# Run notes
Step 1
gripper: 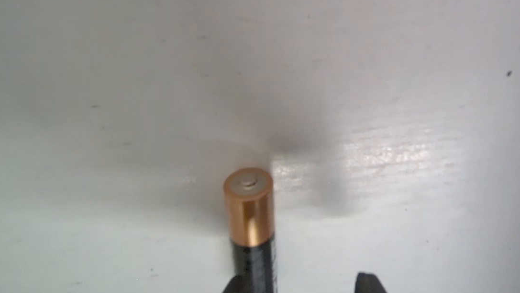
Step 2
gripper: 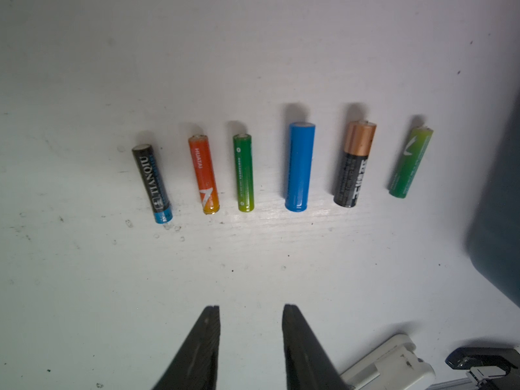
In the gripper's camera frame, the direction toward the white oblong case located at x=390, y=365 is down.
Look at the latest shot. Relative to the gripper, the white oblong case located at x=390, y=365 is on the right.
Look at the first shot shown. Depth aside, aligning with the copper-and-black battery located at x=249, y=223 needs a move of 0.02 metres left and 0.02 metres up.
